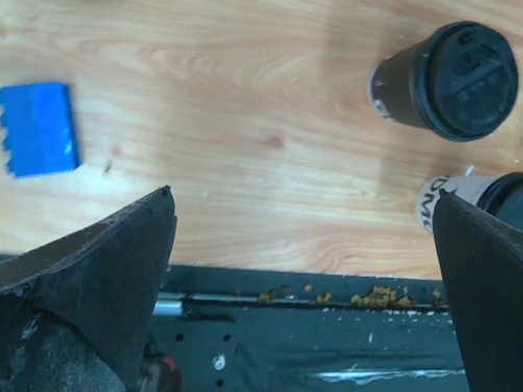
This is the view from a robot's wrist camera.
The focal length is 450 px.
How far ahead of your fingertips is the black lid at <521, 199>, counting only the way the gripper faces, in inches? Answer in a sentence. The fingertips would come level with the black lid at <521, 199> after a forward move of 4.2 inches.
How much more must the gripper move forward for its fingers to be level with the cup at <441, 86>, in inches? Answer in a sentence. The forward distance from the fingertips along the gripper's pointing direction to the cup at <441, 86> is 6.0 inches.
If I wanted my jaws lined up with the black lid at <521, 199>, how far would I slide sideways, in inches? Answer in a sentence. Seen from the wrist camera, the black lid at <521, 199> is offset from the fingertips by 6.6 inches to the right.
How should I move, left or right, to get my gripper in line with the cup at <441, 86>? Answer in a sentence. Relative to the end effector, the cup at <441, 86> falls on the right.
